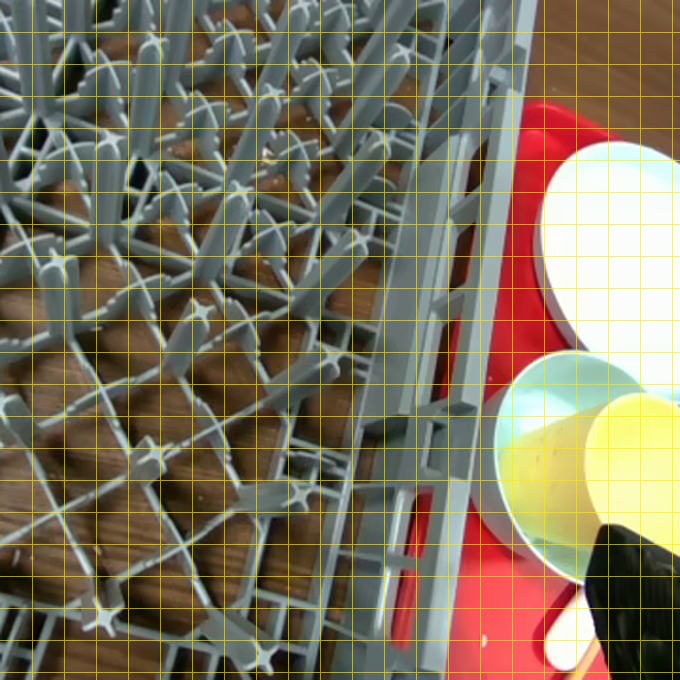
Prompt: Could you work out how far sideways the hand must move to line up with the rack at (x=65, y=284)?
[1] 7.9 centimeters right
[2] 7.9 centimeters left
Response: 2

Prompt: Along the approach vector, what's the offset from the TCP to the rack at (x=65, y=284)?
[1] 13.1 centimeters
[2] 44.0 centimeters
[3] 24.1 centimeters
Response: 1

